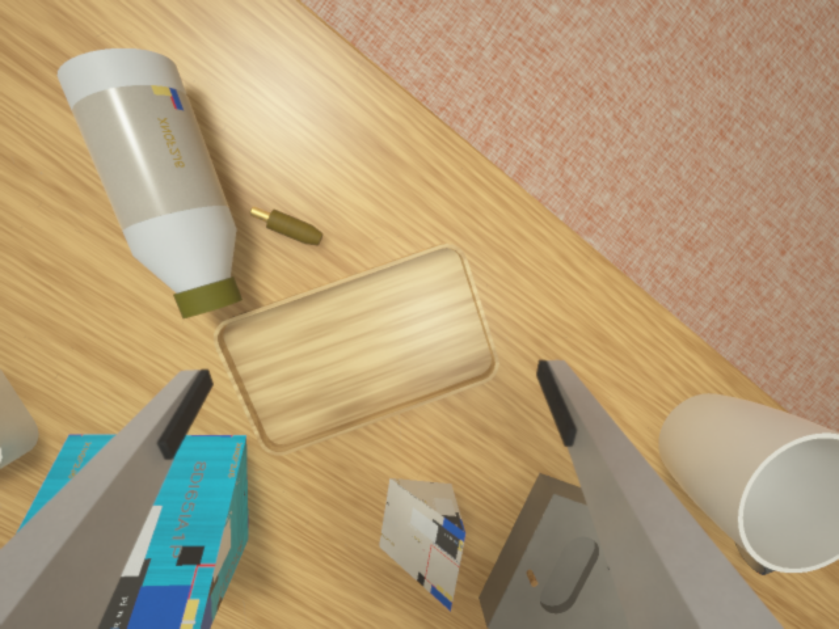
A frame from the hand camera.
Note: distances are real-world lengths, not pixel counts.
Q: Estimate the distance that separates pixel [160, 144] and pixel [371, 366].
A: about 15.4 centimetres
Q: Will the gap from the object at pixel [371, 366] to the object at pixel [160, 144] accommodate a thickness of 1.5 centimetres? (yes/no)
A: no
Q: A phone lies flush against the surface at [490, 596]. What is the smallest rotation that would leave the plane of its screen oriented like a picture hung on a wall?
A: about 0°
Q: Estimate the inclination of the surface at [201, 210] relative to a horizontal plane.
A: about 48°
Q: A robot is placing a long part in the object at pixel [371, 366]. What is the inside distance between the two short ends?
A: about 14.5 centimetres
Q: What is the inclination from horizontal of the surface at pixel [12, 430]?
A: about 90°
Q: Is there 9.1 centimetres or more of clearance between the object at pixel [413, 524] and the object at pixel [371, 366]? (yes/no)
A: no
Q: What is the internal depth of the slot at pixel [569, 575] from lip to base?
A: about 0.6 centimetres
